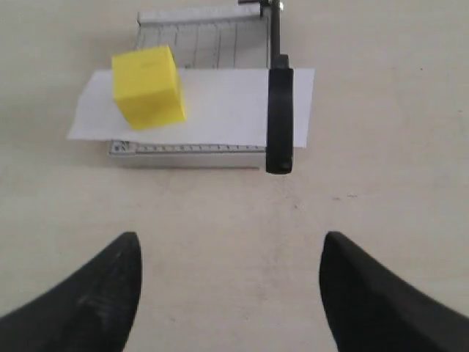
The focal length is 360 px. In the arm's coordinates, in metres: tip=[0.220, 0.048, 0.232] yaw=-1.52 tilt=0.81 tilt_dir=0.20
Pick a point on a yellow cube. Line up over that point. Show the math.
Yellow cube: pixel (147, 87)
Going straight down, the gripper lands at: (266, 307)
Offset right in the image ≈ -0.104 m
Offset up in the image ≈ 0.192 m
Image right, in the arm's axes = (cos(yaw), sin(yaw)) = (cos(-1.52), sin(-1.52)) = (0.051, -0.999)
Image up, in the arm's axes = (-sin(yaw), cos(yaw)) = (0.999, 0.051)
Move = offset right × image right + offset up × image up = -0.104 × (0.051, -0.999) + 0.192 × (0.999, 0.051) = (0.187, 0.114) m
New position = tip + move = (0.220, 0.048) + (0.187, 0.114) = (0.407, 0.162) m
Distance to move = √(0.187² + 0.114²) = 0.219 m
Lined up already (within 0.02 m)? 0.219 ≥ 0.02, so no
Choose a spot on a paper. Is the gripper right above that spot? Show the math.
Paper: pixel (225, 100)
Going straight down, the gripper lands at: (266, 307)
Offset right in the image ≈ -0.037 m
Offset up in the image ≈ 0.212 m
Image right, in the arm's axes = (cos(yaw), sin(yaw)) = (cos(-1.52), sin(-1.52)) = (0.051, -0.999)
Image up, in the arm's axes = (-sin(yaw), cos(yaw)) = (0.999, 0.051)
Move = offset right × image right + offset up × image up = -0.037 × (0.051, -0.999) + 0.212 × (0.999, 0.051) = (0.210, 0.048) m
New position = tip + move = (0.220, 0.048) + (0.210, 0.048) = (0.430, 0.096) m
Distance to move = √(0.210² + 0.048²) = 0.215 m
Lined up (within 0.02 m)? 0.215 ≥ 0.02, so no
